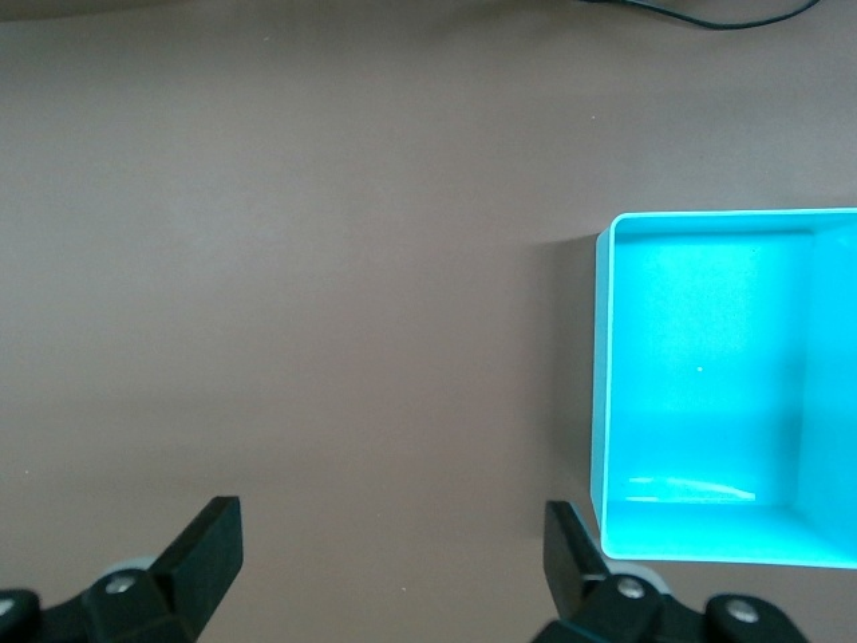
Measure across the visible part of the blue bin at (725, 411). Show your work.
Physical span ≈ 32.4 cm
Opposite edges: (723, 212), (723, 561)
Span in pixels = 561 − 212 = 349 px
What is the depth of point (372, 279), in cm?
58.3
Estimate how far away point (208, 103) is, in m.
0.581
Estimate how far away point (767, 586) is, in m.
0.577
